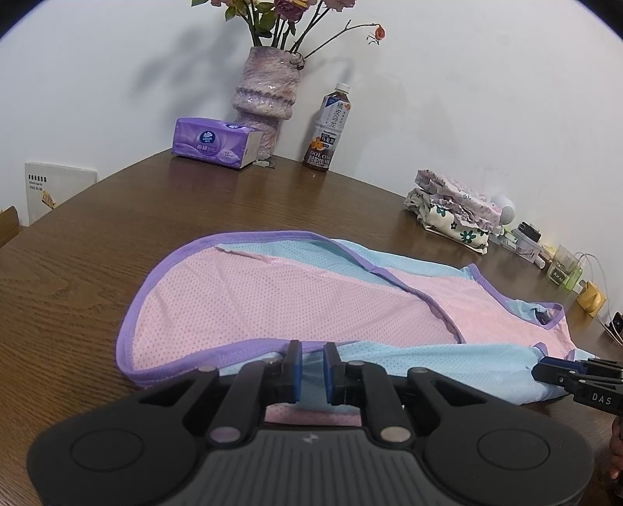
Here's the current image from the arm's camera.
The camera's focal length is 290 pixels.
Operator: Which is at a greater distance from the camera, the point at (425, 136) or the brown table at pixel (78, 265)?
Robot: The point at (425, 136)
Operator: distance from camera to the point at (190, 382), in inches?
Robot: Around 3.2 inches
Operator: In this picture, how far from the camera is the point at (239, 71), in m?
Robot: Around 0.546 meters
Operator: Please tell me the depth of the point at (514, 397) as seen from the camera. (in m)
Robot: Around 0.191 meters
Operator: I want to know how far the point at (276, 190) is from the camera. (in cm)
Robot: Around 42.6 centimeters
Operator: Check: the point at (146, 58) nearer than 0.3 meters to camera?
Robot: No
